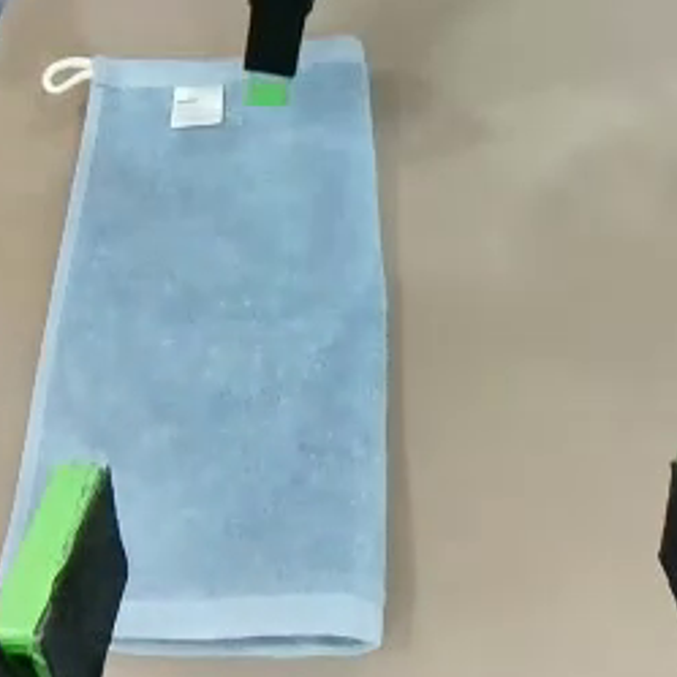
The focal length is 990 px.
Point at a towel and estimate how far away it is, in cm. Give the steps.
Position in the image: (216, 330)
Edges: (44, 348), (384, 348)
Apparent size = 384 - 44 = 340 px
Real size ~ 17.6 cm
Depth = focal length * real size / apparent size = 990 * 17.6 / 340 = 51.2 cm
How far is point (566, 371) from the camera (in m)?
0.49
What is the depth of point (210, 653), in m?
0.40
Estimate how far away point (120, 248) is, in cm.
52.8
